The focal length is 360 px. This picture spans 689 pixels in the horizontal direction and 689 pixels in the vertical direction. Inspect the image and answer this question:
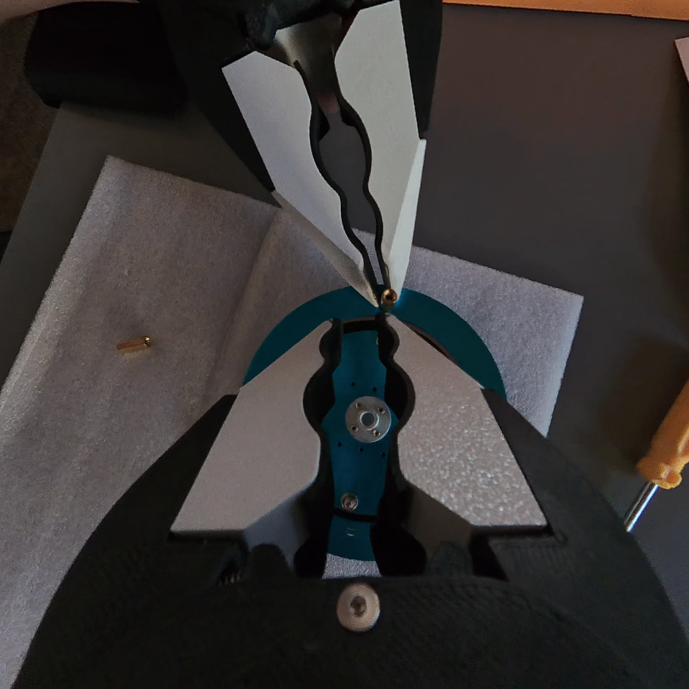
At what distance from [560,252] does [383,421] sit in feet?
0.44

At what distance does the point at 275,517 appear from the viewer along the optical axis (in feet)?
0.22

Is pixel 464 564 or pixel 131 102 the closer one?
pixel 464 564

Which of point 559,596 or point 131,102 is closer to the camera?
point 559,596

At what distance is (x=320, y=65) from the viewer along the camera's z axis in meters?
0.15

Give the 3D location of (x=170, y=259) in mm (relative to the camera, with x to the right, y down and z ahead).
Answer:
(-97, -46, 213)

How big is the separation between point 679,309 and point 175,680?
0.24 metres

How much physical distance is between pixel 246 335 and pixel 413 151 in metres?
0.12

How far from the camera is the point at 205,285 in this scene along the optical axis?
208mm

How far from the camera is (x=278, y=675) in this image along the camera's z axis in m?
0.04

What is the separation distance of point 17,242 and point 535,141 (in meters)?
0.31

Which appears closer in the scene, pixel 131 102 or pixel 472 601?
pixel 472 601

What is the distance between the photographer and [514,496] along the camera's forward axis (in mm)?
66

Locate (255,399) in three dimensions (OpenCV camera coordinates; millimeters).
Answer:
(-22, 15, 95)

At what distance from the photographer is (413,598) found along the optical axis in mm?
50

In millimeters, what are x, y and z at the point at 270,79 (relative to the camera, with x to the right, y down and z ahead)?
(-25, -90, 129)

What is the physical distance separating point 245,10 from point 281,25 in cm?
1.7

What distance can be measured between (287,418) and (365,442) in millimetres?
77

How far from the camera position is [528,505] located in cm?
6.5

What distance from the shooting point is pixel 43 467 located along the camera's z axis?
0.20 meters

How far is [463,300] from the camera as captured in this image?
0.625 feet
